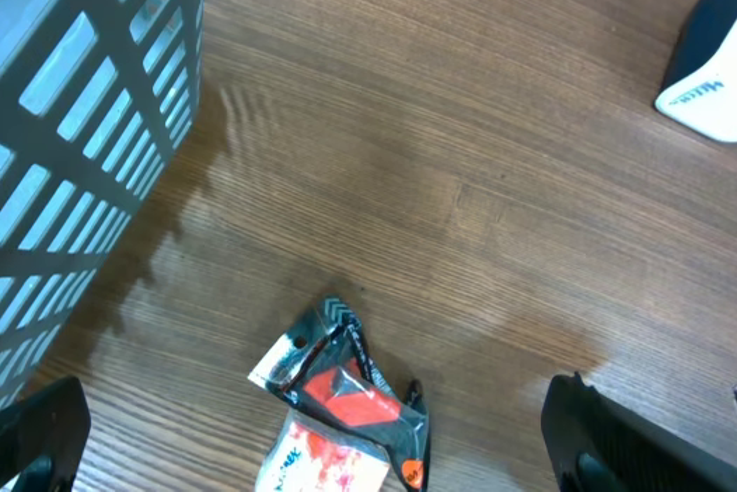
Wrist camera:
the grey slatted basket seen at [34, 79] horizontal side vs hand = left
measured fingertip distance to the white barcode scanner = 42.2 cm
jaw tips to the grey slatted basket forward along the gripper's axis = 3.7 cm
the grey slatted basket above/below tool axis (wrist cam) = up 6.0 cm
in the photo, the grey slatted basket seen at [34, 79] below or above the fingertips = above
